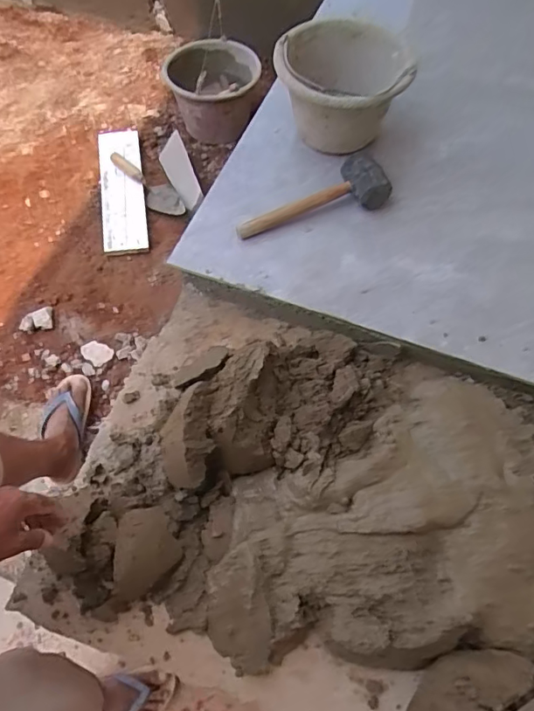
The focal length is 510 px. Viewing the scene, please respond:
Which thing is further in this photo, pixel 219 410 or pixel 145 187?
pixel 145 187

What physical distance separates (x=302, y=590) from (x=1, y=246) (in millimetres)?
1300

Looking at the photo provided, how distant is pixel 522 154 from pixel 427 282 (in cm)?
39.6

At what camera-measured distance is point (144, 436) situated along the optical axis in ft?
2.67

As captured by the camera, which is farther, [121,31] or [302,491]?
[121,31]

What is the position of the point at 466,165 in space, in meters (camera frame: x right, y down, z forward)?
(0.410, -0.391, 1.044)

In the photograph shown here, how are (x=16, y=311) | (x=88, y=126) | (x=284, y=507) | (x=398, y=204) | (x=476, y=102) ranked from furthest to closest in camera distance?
(x=88, y=126) → (x=16, y=311) → (x=476, y=102) → (x=398, y=204) → (x=284, y=507)

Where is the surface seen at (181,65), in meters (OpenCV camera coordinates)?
(-0.255, -0.861, 1.510)

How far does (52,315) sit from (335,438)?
36.59 inches

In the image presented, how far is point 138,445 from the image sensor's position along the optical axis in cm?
80.6

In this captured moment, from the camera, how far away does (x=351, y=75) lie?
1017mm

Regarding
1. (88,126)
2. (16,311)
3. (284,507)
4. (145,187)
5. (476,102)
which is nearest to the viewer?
(284,507)

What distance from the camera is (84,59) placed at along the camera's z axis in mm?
1799

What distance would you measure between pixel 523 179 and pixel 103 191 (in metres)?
1.14

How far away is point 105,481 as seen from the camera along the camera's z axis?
0.78 metres

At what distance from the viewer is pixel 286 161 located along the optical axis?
1.10 meters

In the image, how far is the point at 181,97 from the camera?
151.1cm

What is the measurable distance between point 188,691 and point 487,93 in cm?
147.2

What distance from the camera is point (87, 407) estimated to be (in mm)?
1200

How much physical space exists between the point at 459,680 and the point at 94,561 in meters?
0.49

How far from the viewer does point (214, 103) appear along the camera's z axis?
4.917ft

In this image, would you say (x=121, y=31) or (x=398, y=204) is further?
(x=121, y=31)

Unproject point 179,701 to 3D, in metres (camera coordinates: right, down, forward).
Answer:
(-0.193, 0.765, 1.121)
